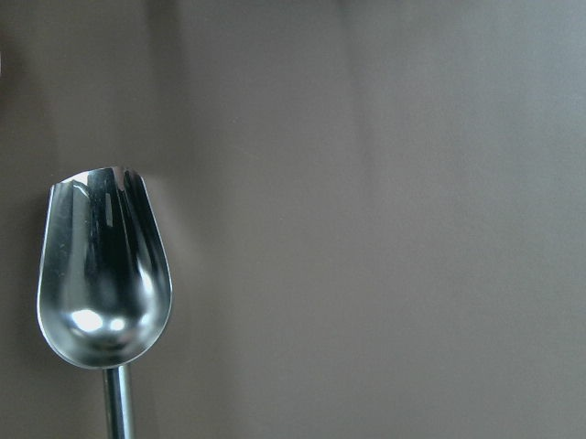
For this image, determine the depth of the spot at (x=433, y=388).
34.5 cm
For this image, determine the depth of the spot at (x=428, y=26).
32.8 cm
For this image, determine the depth of the spot at (x=461, y=343).
34.3 cm
For this image, determine the depth of the spot at (x=534, y=156).
33.4 cm
